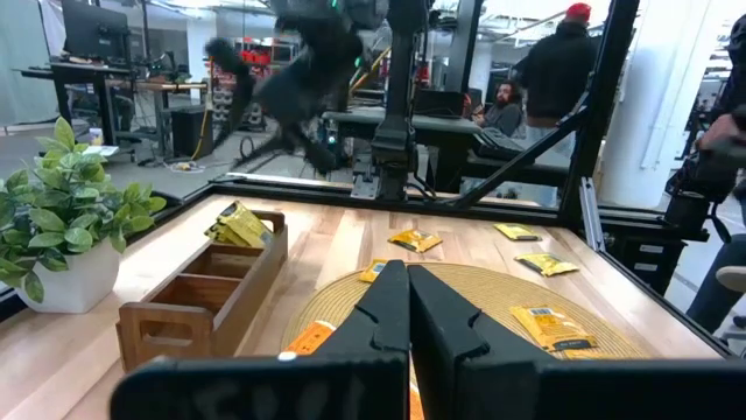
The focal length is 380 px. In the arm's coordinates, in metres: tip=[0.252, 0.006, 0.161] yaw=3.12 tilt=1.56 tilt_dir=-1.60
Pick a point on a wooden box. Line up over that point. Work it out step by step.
Wooden box: at (190, 321)
Where the gripper would land: below the picture
Error right in the picture ≈ -0.140 m
Error up in the picture ≈ 0.145 m
Picture right, in the arm's axes = (cos(yaw), sin(yaw)) = (cos(3.12), sin(3.12)) = (-1.000, 0.022)
Picture up, in the arm's axes = (-sin(yaw), cos(yaw)) = (-0.022, -1.000)
Move = error right × picture right + error up × picture up = -0.140 × (-1.000, 0.022) + 0.145 × (-0.022, -1.000) = (0.137, -0.148) m
New position = tip + move = (0.252, 0.006) + (0.137, -0.148) = (0.389, -0.142) m
Distance to move = √(0.137² + (-0.148)²) = 0.202 m
Lined up before the move (within 0.02 m)? 0.202 ≥ 0.02, so no
